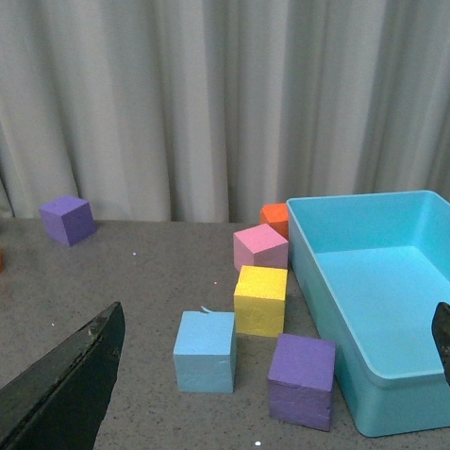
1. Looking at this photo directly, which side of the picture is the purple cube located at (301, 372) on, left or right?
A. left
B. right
B
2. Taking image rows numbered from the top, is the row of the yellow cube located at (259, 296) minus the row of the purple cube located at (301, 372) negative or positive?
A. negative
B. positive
A
